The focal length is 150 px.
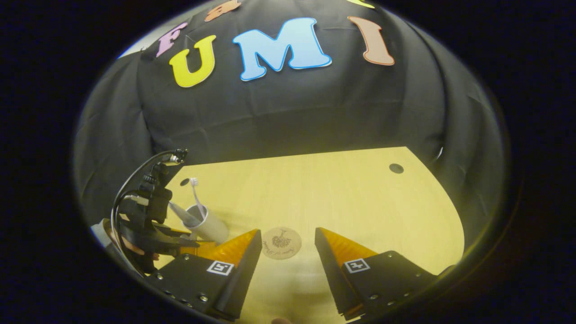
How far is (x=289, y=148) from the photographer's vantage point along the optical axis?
0.646 metres

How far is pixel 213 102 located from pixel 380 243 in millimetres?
834

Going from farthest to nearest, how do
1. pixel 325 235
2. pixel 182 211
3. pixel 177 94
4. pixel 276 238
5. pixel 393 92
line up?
pixel 177 94 > pixel 393 92 > pixel 276 238 > pixel 182 211 > pixel 325 235

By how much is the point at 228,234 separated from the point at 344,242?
1.012 feet

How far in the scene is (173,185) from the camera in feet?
1.751

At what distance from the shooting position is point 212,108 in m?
0.570

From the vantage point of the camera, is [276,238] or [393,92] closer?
[276,238]

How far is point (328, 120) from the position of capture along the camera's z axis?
0.534m

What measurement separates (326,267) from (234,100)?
0.677m

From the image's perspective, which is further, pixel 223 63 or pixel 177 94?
pixel 177 94

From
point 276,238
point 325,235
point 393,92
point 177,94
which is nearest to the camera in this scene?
point 325,235

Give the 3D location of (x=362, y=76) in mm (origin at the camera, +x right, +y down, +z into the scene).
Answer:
(277, -379, 383)

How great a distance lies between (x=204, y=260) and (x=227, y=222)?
0.319 meters

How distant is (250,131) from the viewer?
24.66 inches

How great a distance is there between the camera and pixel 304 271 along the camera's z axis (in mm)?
213

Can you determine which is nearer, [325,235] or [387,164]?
[325,235]

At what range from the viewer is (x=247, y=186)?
1.550 ft

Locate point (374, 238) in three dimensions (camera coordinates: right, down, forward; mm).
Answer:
(192, 183, 241)

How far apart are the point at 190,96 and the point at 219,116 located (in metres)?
0.235

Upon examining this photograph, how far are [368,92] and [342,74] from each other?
128 millimetres

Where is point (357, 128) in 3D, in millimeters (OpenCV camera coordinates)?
(285, -178, 530)

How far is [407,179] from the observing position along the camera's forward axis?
0.356m

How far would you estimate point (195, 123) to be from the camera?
61.5 cm
